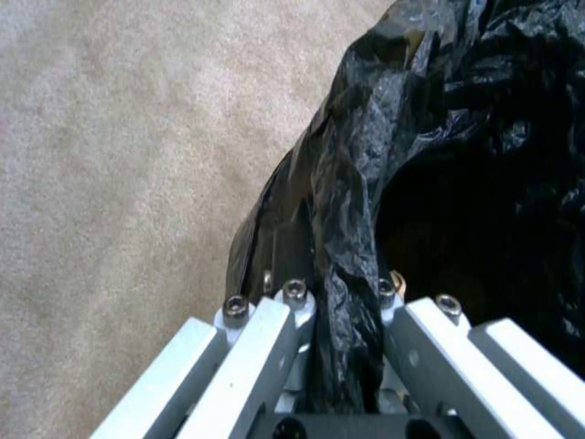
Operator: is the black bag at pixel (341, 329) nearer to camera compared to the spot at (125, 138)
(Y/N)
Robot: Y.
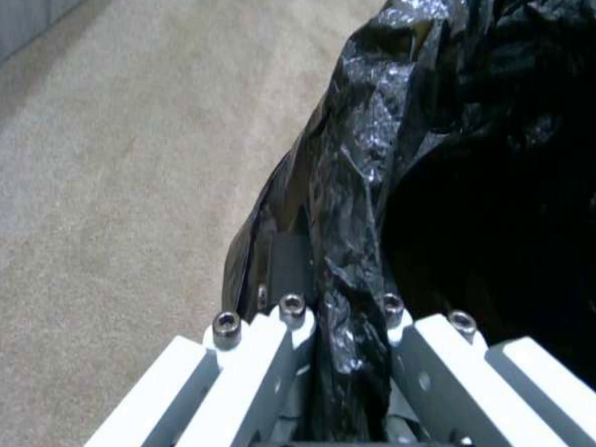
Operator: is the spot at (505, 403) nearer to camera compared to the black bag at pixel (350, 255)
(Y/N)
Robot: Y.
